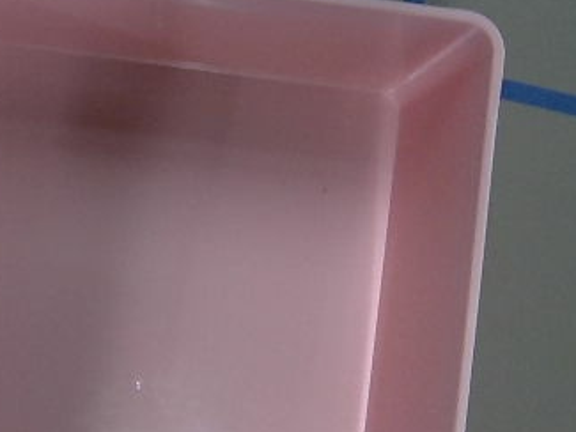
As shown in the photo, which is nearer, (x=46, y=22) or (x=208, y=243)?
(x=46, y=22)

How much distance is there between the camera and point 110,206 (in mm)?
391

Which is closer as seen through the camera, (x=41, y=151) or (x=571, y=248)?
(x=41, y=151)

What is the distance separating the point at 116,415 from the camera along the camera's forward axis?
388mm

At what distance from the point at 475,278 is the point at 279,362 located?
0.12 metres

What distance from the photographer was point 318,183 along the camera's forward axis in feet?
1.33

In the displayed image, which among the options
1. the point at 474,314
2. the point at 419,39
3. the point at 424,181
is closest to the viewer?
the point at 474,314

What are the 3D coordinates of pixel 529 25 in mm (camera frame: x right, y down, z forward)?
(120, -96, 426)

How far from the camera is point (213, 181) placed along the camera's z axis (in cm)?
39.9

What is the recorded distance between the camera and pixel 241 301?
0.40 m

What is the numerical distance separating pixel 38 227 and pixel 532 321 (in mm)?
247

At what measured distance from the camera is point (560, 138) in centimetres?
42.5

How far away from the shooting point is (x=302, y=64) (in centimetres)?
38.6

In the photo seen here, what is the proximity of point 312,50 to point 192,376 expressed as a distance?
164mm

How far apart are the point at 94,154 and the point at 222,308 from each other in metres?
0.10

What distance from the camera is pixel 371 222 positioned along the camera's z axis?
40.9 centimetres

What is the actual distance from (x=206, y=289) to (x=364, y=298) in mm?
77

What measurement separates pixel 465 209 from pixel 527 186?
0.10m

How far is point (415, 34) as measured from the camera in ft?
1.10

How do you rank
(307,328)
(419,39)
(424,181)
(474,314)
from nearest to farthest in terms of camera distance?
(474,314) → (419,39) → (424,181) → (307,328)

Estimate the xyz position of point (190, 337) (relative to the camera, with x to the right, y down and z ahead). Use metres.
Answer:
(-0.047, 0.059, 0.394)

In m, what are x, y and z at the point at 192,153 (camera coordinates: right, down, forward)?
(-0.047, -0.031, 0.398)

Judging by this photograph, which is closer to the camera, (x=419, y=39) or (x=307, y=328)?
(x=419, y=39)
